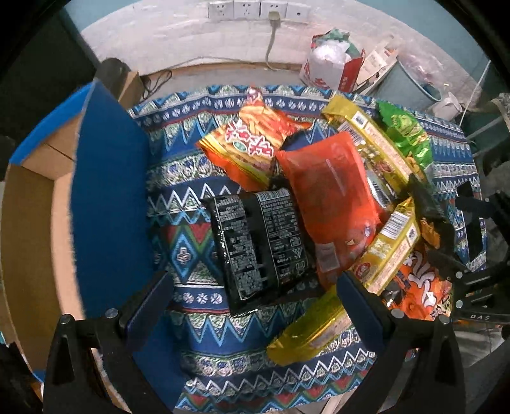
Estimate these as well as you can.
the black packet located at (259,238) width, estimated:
7.6 cm
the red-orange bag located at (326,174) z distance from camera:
16.7 cm
